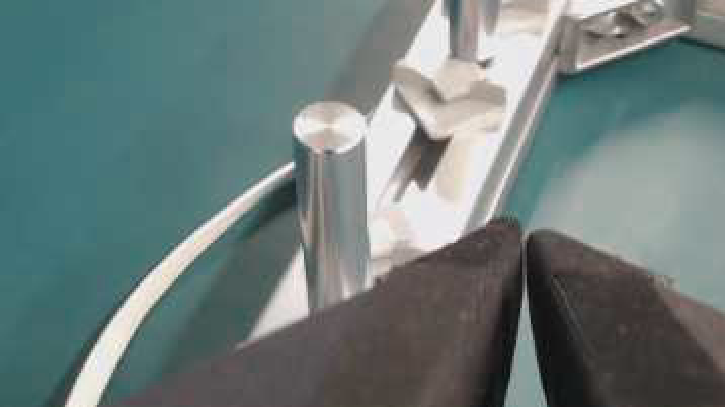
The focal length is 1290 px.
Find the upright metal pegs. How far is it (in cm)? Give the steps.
Pixel: (333, 201)
Edge pixels: (297, 205), (368, 204)
Apparent span = √((368 − 297)² + (205 − 204)²) = 71 px
Real span ≈ 1.1 cm
Depth = focal length × real span ÷ apparent span = 1290 × 1.1 ÷ 71 = 20.0 cm
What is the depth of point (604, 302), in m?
0.127
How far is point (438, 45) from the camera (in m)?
0.289
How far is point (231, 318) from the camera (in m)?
0.276
